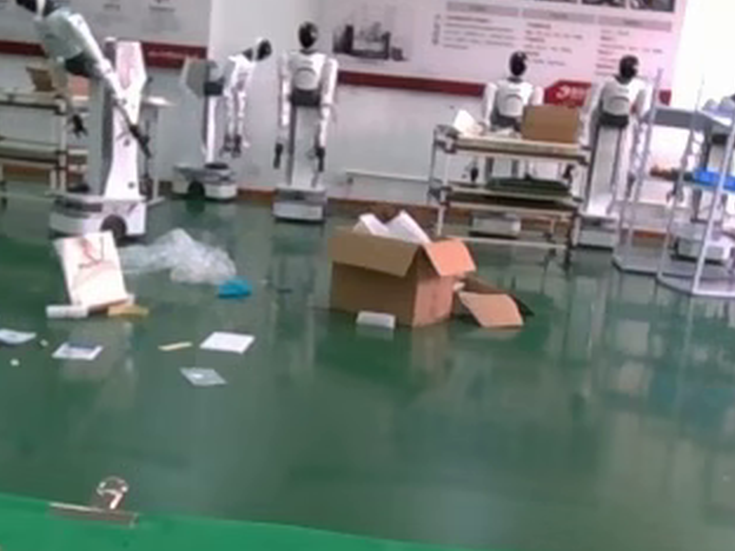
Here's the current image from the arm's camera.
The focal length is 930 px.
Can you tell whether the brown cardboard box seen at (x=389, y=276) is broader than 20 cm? yep
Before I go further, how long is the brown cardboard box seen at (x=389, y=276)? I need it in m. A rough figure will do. 0.57
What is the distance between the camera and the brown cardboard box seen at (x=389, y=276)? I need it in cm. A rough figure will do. 422
